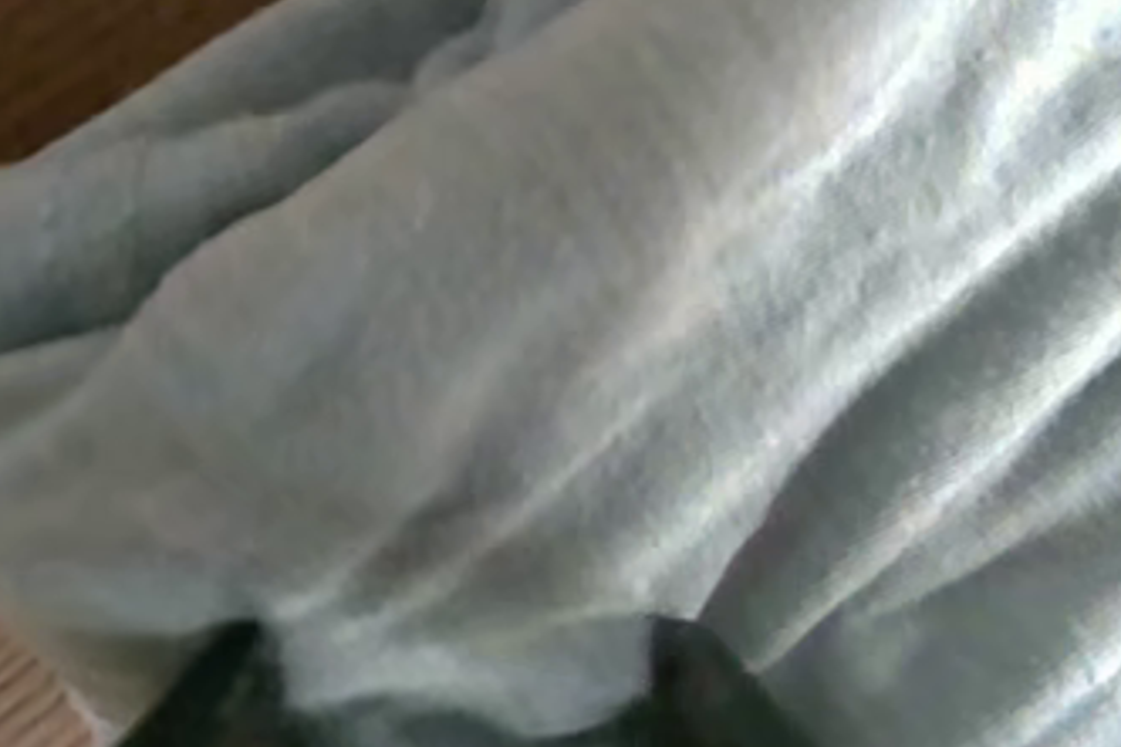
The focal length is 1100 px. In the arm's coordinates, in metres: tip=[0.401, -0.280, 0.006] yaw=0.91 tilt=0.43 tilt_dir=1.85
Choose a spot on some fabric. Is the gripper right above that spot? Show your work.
Fabric: pixel (842, 245)
Going straight down, the gripper lands at: (463, 682)
Offset right in the image ≈ 0.033 m
Offset up in the image ≈ 0.038 m
Image right, in the arm's axes = (cos(yaw), sin(yaw)) = (cos(0.91), sin(0.91)) = (0.614, 0.790)
Image up, in the arm's axes = (-sin(yaw), cos(yaw)) = (-0.790, 0.614)
Move = offset right * image right + offset up * image up = 0.033 * (0.614, 0.790) + 0.038 * (-0.790, 0.614) = (-0.010, 0.049) m
Goal = tip + move = (0.401, -0.280) + (-0.010, 0.049) = (0.391, -0.231) m
Length of the move = sqrt((-0.010)^2 + 0.049^2) = 0.050 m
Lined up (within 0.02 m)? 0.050 >= 0.02, so no
